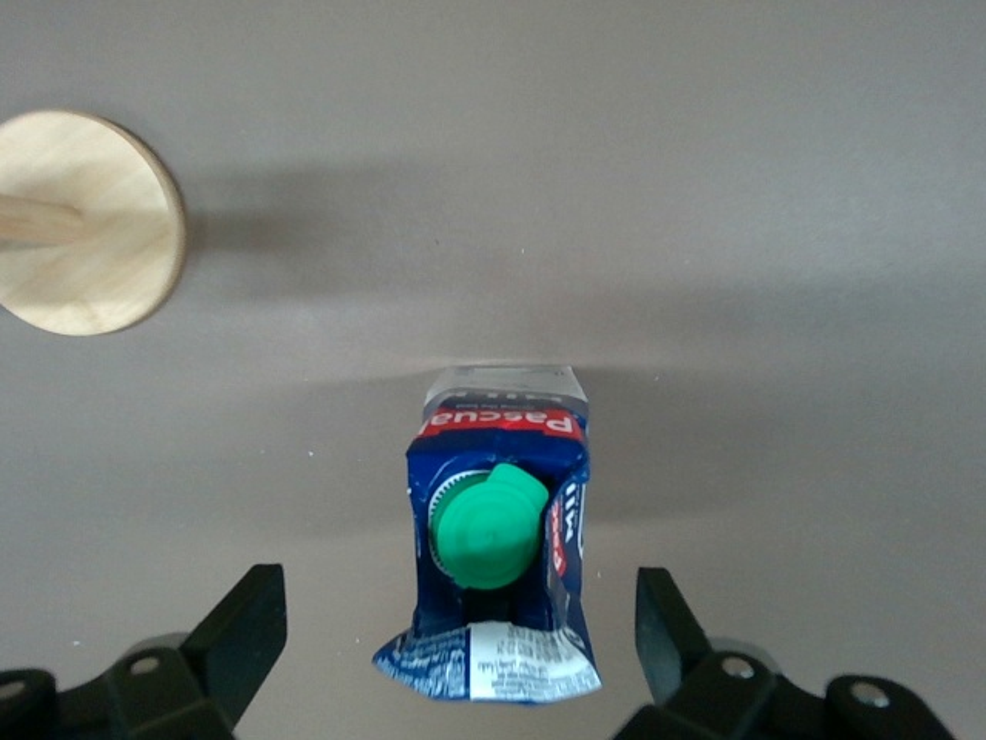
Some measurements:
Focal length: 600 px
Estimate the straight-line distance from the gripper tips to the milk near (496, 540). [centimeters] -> 2.0
